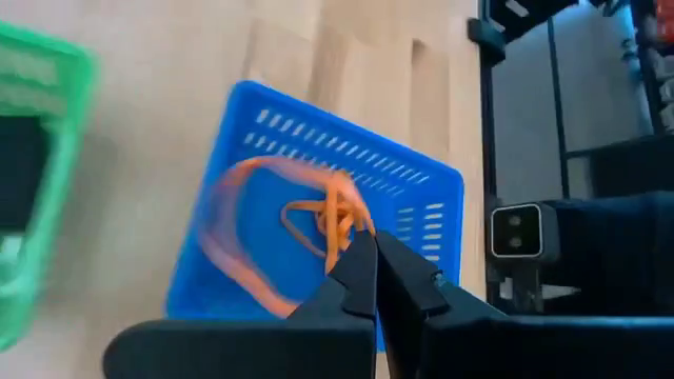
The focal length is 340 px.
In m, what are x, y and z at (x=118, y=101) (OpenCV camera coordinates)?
(-0.121, -0.050, 0.185)

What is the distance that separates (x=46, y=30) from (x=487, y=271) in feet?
1.124

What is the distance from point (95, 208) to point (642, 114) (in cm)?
343.7

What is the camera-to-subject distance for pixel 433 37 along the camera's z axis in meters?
0.328

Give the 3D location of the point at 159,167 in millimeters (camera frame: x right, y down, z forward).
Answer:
(-100, -14, 188)

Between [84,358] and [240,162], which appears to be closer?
[84,358]

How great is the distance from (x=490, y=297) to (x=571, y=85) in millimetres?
2487

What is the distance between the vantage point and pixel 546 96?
201.7 centimetres

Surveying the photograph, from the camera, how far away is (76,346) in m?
0.156

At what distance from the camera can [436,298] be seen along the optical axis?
0.211 ft

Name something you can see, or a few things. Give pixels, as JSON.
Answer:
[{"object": "orange band", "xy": [234, 247]}]

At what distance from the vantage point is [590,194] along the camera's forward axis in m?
1.924

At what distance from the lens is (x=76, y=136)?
0.126 metres

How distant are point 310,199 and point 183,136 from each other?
0.279 feet

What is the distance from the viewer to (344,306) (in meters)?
0.061

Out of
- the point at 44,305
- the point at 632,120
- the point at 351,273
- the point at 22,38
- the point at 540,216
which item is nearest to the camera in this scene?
the point at 351,273

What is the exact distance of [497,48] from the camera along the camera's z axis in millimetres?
369

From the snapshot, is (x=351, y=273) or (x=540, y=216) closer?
(x=351, y=273)
